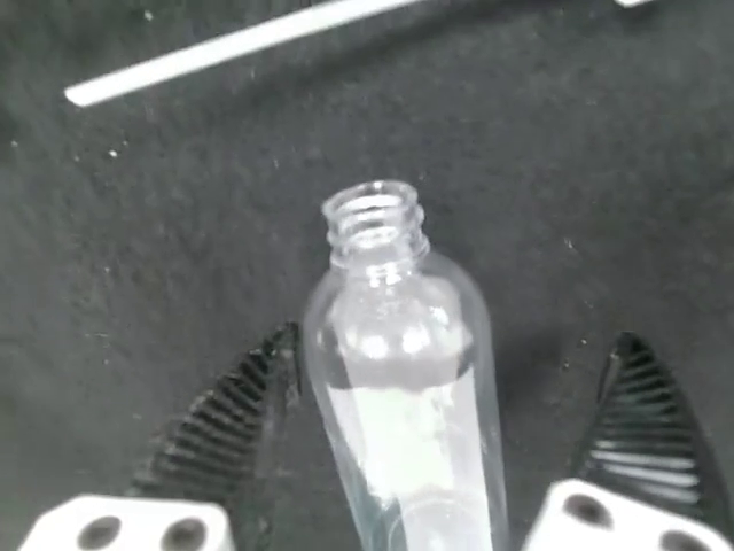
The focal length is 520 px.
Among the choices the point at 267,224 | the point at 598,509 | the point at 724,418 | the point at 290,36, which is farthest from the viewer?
the point at 724,418

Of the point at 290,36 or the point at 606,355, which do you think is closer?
the point at 290,36

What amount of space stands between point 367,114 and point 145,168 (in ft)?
0.177

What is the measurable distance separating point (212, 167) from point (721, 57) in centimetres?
11.2

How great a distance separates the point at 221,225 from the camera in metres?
0.129

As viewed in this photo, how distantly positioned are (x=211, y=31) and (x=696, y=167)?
0.111m

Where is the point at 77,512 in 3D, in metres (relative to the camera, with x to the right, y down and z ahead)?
(-0.040, 0.035, 0.075)

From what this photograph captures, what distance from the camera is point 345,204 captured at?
12.0cm

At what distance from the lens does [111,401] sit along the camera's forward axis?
0.158 meters

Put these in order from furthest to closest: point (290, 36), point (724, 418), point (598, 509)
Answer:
point (724, 418)
point (290, 36)
point (598, 509)

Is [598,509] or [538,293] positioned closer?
[598,509]

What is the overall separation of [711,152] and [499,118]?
48 millimetres

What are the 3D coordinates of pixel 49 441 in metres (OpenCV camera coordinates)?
(-0.100, 0.055, 0.168)

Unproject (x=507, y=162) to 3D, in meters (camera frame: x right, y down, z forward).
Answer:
(0.034, -0.025, 0.119)

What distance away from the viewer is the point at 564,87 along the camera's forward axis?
11.1 centimetres

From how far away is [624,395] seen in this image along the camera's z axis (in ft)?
0.313

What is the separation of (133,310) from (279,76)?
2.95 inches

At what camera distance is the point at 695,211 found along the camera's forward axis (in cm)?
12.3

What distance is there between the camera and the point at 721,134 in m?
0.115

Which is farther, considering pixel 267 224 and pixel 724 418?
pixel 724 418

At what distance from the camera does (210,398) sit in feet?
0.332

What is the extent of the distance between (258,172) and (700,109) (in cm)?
9.8

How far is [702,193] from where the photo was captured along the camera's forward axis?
121 millimetres
